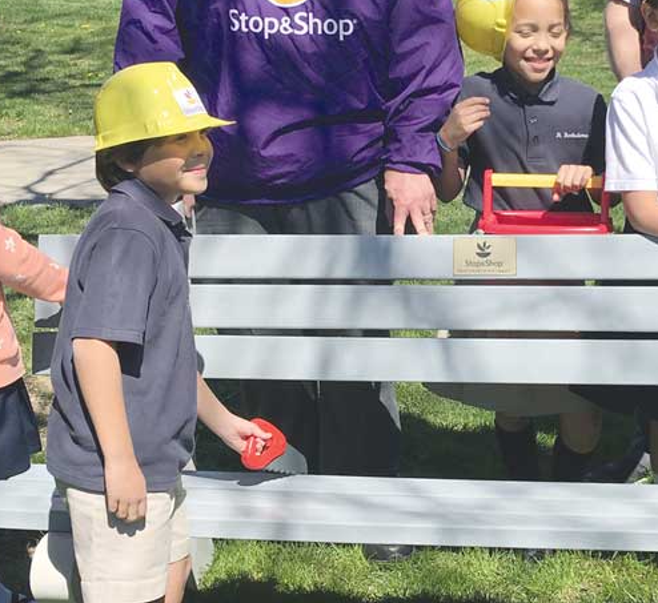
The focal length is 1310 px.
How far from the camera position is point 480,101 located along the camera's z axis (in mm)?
3655

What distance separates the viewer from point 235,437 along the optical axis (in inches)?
120

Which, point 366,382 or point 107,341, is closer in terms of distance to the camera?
point 107,341

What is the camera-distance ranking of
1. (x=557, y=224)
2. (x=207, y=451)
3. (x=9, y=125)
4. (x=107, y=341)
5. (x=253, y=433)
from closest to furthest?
(x=107, y=341) → (x=253, y=433) → (x=557, y=224) → (x=207, y=451) → (x=9, y=125)

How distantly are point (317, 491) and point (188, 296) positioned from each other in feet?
2.44

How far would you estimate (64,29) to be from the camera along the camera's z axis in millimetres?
17066

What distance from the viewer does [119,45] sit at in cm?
366

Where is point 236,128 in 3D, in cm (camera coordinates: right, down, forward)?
(-26, -49, 369)

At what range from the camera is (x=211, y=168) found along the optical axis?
3.79m

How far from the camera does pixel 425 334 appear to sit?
584 centimetres

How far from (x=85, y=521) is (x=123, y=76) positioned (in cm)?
91

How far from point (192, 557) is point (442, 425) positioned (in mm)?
1873

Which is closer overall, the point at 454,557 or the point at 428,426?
the point at 454,557

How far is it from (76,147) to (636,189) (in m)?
7.88

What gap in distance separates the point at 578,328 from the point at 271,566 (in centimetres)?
127

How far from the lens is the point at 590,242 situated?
3330mm

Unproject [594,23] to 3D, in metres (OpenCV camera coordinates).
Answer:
(3.26, -3.41, 16.08)

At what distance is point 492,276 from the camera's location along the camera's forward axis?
134 inches

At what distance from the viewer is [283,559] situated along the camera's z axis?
4.01 meters

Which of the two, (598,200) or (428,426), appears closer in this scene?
(598,200)

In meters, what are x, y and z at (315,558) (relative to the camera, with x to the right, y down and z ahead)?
(-0.04, 0.79, 4.02)

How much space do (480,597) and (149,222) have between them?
1.71m

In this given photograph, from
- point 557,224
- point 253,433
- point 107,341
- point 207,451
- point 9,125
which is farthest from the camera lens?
point 9,125
